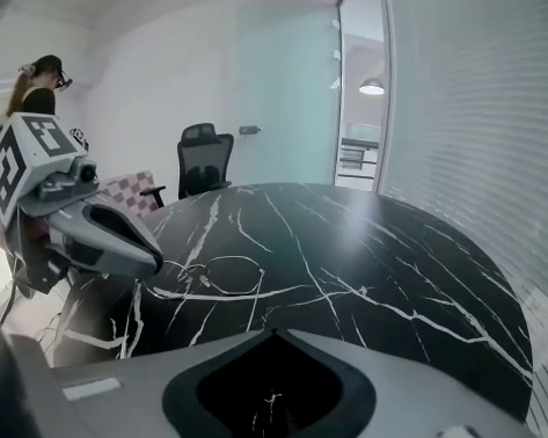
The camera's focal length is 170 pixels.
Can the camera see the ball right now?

no

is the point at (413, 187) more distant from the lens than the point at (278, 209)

yes

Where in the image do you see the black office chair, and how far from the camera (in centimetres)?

(204, 155), 143.3 cm

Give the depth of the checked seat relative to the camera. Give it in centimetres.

108.0

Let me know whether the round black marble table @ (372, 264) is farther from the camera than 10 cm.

yes

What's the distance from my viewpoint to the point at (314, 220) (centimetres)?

34.7

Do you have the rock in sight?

no

